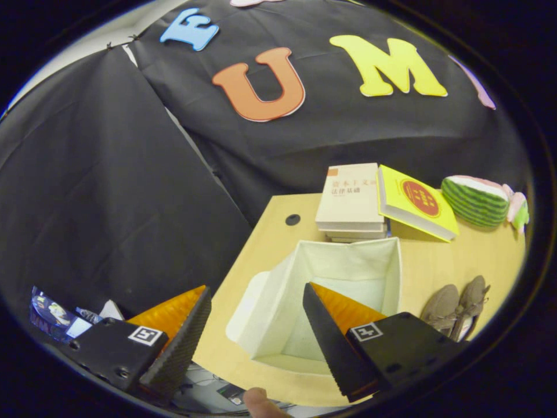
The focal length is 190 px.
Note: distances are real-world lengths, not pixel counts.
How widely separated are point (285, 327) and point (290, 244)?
12.61 inches

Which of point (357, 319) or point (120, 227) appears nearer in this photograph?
point (357, 319)

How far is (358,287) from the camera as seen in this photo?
362mm

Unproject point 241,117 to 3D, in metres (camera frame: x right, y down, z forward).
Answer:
(-0.135, -0.414, 0.643)

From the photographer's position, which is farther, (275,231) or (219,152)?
(219,152)

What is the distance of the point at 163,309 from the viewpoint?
0.274 ft

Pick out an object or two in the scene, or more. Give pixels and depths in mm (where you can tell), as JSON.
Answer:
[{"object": "yellow book", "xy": [416, 200]}, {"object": "storage box", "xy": [341, 262], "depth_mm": 347}, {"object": "counter", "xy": [434, 262]}]

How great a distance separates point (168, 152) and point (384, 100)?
905 millimetres

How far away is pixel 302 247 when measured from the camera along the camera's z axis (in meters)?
0.35

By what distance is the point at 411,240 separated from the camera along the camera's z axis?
1.353ft

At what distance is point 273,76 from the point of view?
497mm

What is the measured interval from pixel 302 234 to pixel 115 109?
1.02 metres

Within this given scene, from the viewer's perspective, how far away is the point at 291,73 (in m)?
0.47

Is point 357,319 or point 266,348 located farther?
point 266,348

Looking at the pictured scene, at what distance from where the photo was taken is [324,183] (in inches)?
29.17

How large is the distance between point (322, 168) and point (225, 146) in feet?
1.38

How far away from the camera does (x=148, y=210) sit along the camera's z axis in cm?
65.7

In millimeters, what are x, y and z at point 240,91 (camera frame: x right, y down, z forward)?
(-125, -514, 563)
